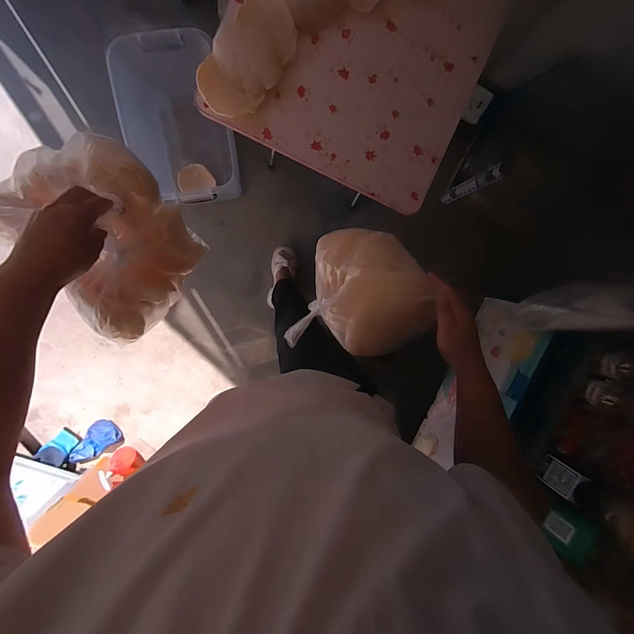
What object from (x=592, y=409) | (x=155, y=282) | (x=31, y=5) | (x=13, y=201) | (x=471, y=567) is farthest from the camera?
(x=31, y=5)

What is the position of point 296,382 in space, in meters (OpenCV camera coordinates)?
(-0.032, 0.102, 0.458)

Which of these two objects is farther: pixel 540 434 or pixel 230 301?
pixel 230 301

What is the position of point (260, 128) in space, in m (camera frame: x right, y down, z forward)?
(-0.133, -0.444, 0.692)

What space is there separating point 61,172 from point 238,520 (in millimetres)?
531

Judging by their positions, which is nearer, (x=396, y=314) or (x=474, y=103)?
(x=396, y=314)

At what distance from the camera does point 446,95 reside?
0.71 metres

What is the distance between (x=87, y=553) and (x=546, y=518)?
3.704 feet

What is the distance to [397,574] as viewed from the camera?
0.571 ft

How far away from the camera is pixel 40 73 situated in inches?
42.50

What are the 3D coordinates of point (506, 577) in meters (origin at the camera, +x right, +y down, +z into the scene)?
(0.120, 0.165, 0.187)

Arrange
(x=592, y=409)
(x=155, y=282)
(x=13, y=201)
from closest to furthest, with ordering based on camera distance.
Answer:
(x=13, y=201) → (x=155, y=282) → (x=592, y=409)

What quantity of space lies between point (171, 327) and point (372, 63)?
1.14 metres

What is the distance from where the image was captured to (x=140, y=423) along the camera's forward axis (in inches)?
51.18

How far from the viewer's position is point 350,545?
0.621ft

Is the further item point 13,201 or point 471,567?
point 13,201

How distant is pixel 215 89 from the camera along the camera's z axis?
648mm

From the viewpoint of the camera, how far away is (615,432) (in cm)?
79.3

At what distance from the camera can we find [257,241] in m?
1.21

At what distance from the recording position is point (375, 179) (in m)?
0.74

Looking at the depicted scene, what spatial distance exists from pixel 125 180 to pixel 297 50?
516mm

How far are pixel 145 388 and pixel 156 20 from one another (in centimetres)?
144.7

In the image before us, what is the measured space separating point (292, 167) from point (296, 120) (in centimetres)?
47.3
